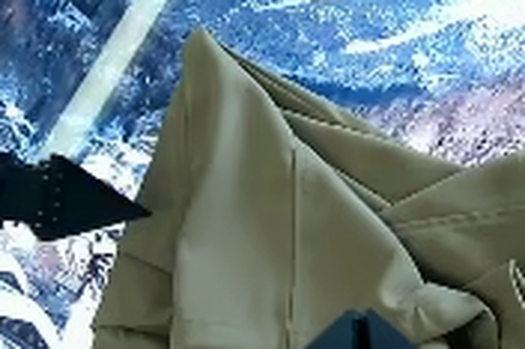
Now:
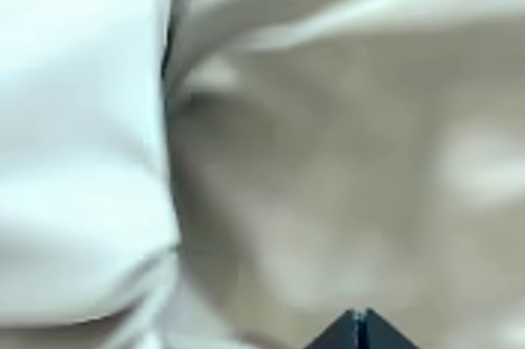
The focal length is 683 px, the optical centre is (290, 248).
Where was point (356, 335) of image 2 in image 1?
on the gripper
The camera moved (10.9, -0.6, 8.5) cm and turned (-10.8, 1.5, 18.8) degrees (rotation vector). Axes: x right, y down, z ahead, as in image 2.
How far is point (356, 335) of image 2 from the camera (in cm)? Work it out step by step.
In image 1: it moves with the camera, so can't triangulate
Estimated depth ≈ 14.9 cm
